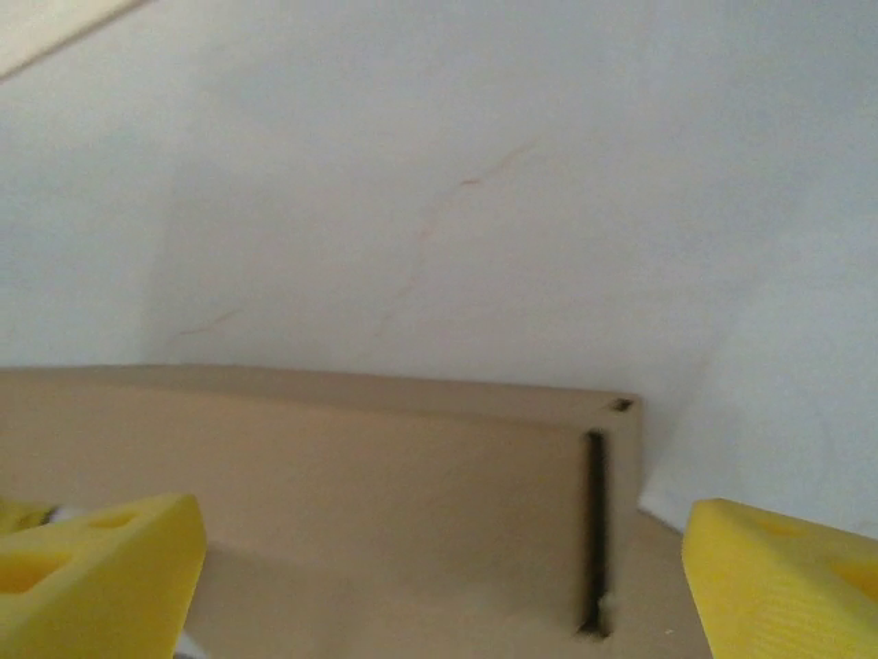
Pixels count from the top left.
Q1. How long is a straight line from the fingertips to the cardboard at (x=391, y=515)?
A1. 5.8 cm

